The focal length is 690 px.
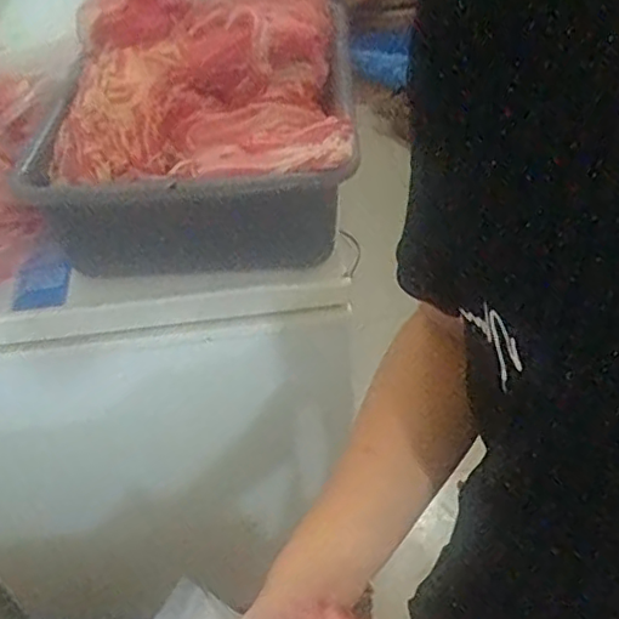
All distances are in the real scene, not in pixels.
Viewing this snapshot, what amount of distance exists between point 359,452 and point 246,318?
327mm

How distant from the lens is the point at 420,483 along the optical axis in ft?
1.626

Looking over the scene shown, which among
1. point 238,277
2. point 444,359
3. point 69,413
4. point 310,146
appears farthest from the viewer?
point 69,413

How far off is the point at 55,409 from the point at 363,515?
0.550 metres

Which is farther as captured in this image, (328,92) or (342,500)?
(328,92)

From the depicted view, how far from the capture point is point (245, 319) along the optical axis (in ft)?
2.619

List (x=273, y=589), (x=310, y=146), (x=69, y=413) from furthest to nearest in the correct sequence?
1. (x=69, y=413)
2. (x=310, y=146)
3. (x=273, y=589)

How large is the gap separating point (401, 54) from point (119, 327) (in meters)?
2.261

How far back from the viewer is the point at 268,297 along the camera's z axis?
31.51 inches

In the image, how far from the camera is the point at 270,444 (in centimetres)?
99.0

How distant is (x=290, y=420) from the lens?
929mm

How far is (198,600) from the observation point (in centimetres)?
45.5

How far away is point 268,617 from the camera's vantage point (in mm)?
441

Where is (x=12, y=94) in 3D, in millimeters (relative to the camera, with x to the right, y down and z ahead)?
(-348, -253, 810)

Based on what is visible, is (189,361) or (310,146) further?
(189,361)

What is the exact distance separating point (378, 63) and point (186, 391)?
2.196 meters

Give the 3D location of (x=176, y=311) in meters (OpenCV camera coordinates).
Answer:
(-0.154, 0.002, 0.800)

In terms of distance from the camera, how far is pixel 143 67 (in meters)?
0.794

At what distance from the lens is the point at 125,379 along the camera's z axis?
869mm

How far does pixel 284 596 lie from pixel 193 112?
0.555 m

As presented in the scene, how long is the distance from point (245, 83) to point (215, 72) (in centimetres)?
3.7

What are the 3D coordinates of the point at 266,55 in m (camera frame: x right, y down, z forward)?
(-0.047, -0.276, 0.763)

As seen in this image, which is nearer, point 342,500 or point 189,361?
point 342,500
